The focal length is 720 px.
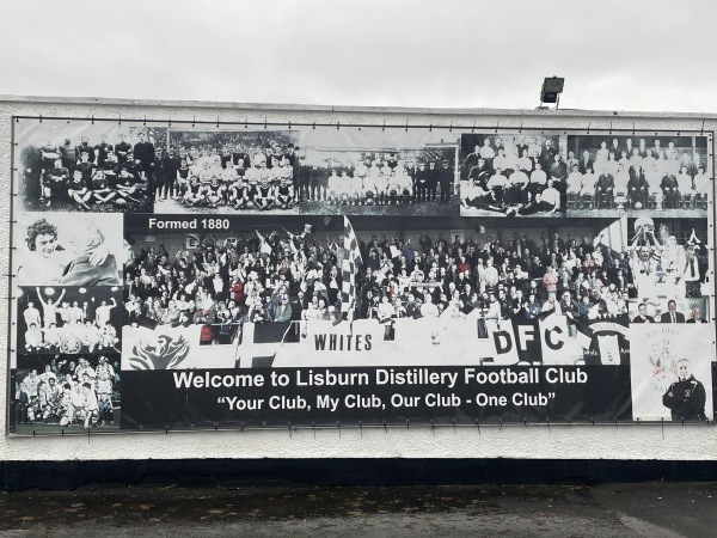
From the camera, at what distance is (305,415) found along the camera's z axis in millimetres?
7383

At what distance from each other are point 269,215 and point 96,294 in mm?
1921

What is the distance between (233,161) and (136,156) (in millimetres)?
990

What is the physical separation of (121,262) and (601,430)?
528 cm

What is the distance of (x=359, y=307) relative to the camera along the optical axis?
7.45 m

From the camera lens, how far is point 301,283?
742 cm

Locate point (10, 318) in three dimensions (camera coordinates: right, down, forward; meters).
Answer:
(-3.48, 0.50, 7.18)

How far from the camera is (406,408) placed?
7434 millimetres

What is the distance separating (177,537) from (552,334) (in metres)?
4.18

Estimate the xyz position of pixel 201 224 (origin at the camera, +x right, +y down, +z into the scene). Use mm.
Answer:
(-1618, -461, 7391)

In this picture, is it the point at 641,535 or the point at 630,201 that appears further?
the point at 630,201

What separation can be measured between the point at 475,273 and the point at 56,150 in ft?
14.7

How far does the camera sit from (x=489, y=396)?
7.48m

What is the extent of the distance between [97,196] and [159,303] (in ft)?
4.13

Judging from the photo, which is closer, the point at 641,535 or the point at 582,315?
the point at 641,535

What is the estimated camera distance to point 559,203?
25.1 ft

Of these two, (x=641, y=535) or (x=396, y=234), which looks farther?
(x=396, y=234)

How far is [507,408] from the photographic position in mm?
7496

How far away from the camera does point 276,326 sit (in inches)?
291

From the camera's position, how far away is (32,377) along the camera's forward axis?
283 inches

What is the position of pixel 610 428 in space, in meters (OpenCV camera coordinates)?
(2.65, 1.68, 7.55)
